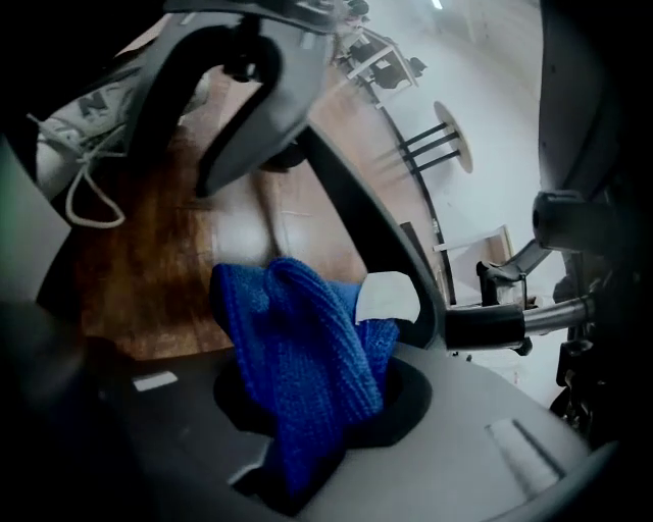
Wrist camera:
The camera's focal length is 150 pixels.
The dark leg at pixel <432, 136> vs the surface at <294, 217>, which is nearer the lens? The surface at <294, 217>
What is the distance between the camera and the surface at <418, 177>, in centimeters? Approx. 189.6 centimeters
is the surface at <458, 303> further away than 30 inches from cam Yes
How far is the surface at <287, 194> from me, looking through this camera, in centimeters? Approx. 24.6 centimeters
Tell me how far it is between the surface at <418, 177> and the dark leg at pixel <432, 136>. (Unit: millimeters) Approx. 637 millimeters
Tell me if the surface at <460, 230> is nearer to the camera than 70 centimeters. No
